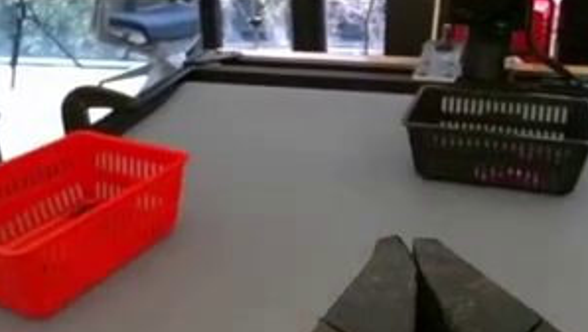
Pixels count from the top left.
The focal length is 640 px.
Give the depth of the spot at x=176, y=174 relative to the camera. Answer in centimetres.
The spot at x=176, y=174 sits about 45.2 centimetres away.
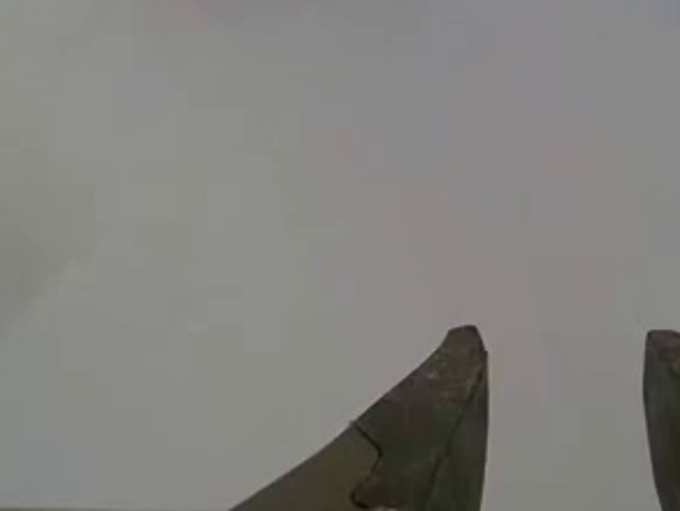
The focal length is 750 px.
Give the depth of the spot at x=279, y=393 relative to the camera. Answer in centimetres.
The spot at x=279, y=393 sits about 28.0 centimetres away.
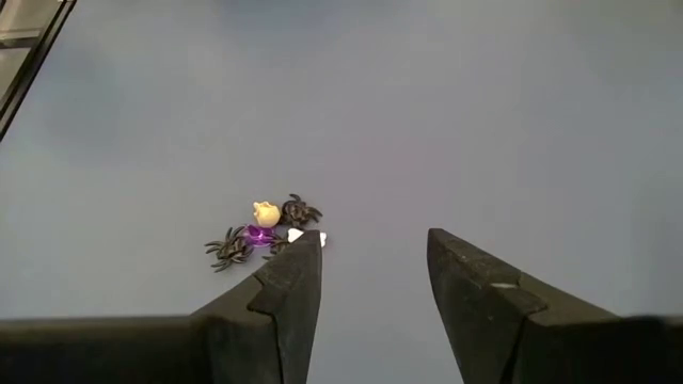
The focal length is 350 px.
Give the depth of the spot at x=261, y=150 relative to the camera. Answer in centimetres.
The spot at x=261, y=150 sits about 27.2 centimetres away.
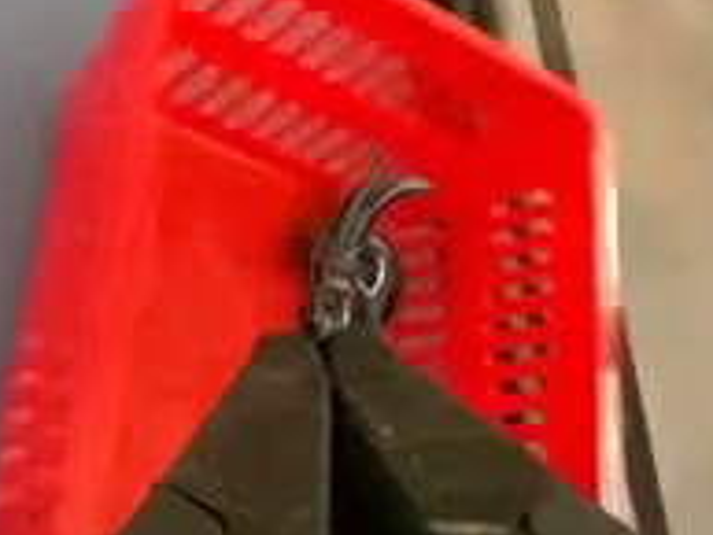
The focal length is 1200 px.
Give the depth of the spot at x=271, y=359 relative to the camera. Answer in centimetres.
The spot at x=271, y=359 sits about 9.9 centimetres away.
